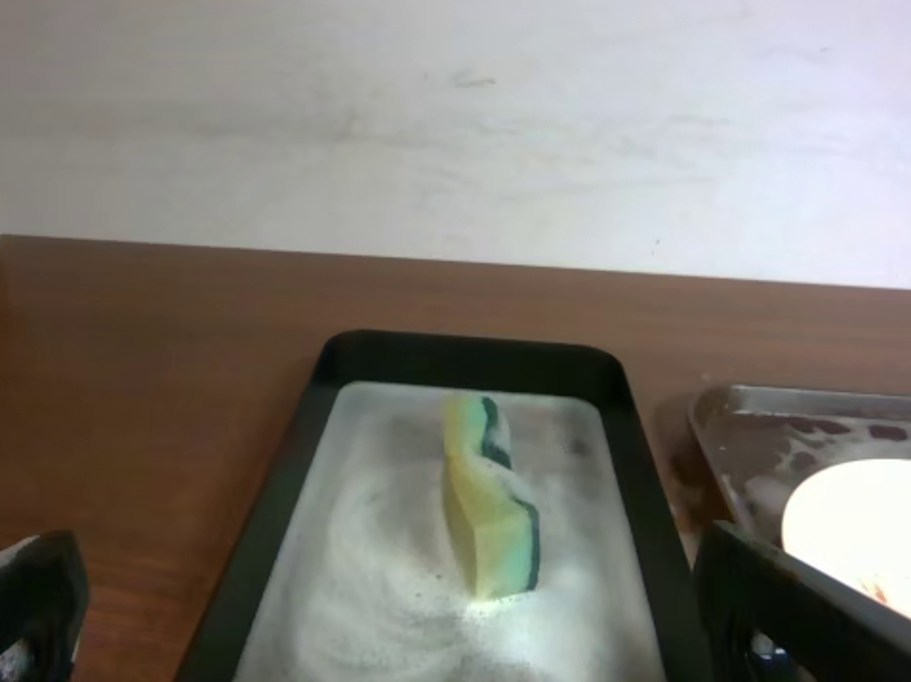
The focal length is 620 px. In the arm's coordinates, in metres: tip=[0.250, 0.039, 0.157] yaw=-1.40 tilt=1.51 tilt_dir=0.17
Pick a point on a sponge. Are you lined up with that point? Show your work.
Sponge: at (492, 496)
Going straight down, the gripper lands: below the image
Error right in the image ≈ 0.044 m
Error up in the image ≈ 0.131 m
Image right, in the arm's axes = (cos(yaw), sin(yaw)) = (cos(-1.40), sin(-1.40)) = (0.170, -0.985)
Image up, in the arm's axes = (-sin(yaw), cos(yaw)) = (0.985, 0.170)
Move = error right * image right + error up * image up = 0.044 * (0.170, -0.985) + 0.131 * (0.985, 0.170) = (0.137, -0.021) m
New position = tip + move = (0.250, 0.039) + (0.137, -0.021) = (0.387, 0.018) m
Distance to move = sqrt(0.137^2 + (-0.021)^2) = 0.139 m
Lined up (within 0.02 m)? 0.139 >= 0.02, so no
